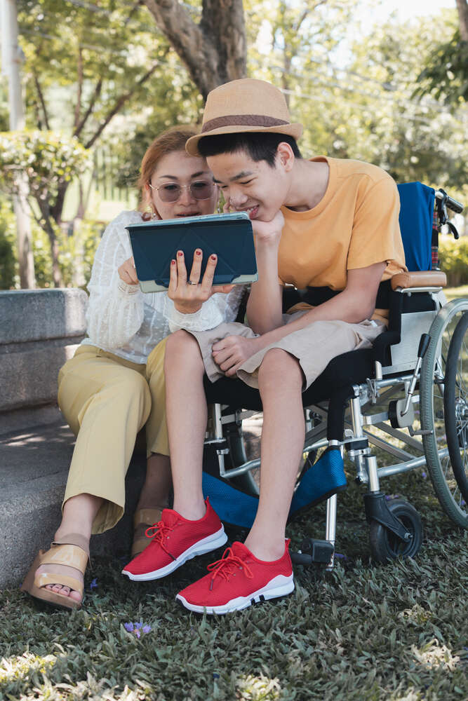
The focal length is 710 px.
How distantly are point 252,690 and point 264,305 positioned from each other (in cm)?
137

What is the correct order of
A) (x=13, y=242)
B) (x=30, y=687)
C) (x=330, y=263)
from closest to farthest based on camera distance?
(x=30, y=687) → (x=330, y=263) → (x=13, y=242)

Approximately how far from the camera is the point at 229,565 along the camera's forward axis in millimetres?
2062

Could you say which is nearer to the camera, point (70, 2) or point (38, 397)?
point (38, 397)

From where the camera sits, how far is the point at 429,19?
87.7 ft

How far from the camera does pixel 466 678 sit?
1.72m

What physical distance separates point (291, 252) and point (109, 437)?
97cm

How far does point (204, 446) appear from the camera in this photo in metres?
2.69

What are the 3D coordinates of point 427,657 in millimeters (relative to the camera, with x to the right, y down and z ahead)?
(491, 778, 1798)

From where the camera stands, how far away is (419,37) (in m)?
26.1

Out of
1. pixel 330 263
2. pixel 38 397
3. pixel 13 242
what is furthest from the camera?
pixel 13 242

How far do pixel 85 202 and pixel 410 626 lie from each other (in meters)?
26.7

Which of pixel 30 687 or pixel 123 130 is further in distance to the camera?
pixel 123 130

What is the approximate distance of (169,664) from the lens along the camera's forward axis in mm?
1778

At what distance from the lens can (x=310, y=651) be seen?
183 centimetres

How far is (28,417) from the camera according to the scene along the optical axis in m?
3.76

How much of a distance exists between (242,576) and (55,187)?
8982mm

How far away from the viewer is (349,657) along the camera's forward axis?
6.00ft

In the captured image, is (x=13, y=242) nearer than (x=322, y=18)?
Yes

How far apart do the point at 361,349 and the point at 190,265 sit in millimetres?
654

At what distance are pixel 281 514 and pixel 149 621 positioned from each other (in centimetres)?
49

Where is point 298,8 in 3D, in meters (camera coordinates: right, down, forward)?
(1.59, -8.44, 17.47)

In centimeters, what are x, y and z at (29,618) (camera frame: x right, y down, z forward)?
(-60, 79, 209)
